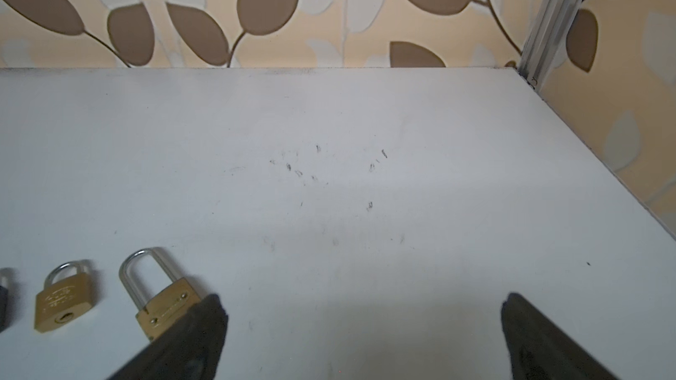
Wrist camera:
Is the gripper going to be short of the long-shackle padlock near (162, 304) even after moving 2.4 centimeters in the direction it points?
a: Yes
b: No
=> a
sideways move needed to align with the long-shackle padlock near (162, 304)?
a: 12.3 centimeters left
b: 12.3 centimeters right
=> a
